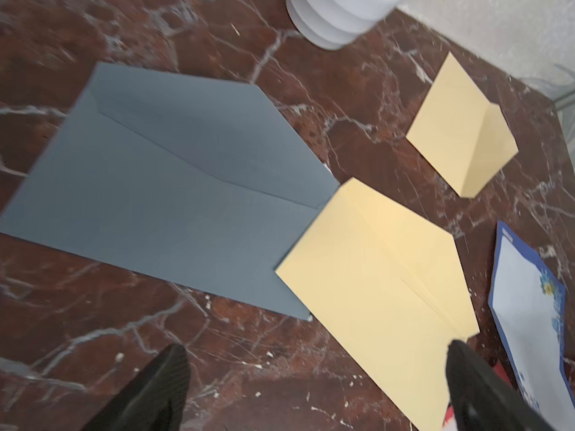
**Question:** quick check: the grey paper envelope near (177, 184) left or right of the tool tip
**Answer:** Left, that's it.

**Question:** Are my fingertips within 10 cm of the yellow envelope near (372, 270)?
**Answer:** no

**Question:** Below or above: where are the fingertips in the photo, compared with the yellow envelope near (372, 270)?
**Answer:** In the photo, the fingertips are below the yellow envelope near (372, 270).

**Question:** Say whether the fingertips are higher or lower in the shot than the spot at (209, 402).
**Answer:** In the shot, the fingertips appear higher than the spot at (209, 402).

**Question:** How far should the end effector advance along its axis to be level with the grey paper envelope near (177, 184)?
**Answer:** That'd be 153 mm.

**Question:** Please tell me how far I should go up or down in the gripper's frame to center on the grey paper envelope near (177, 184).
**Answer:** The gripper should go 21 mm down.

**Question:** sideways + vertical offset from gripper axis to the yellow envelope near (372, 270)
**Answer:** It's 56 mm right and 127 mm down in the gripper's frame.

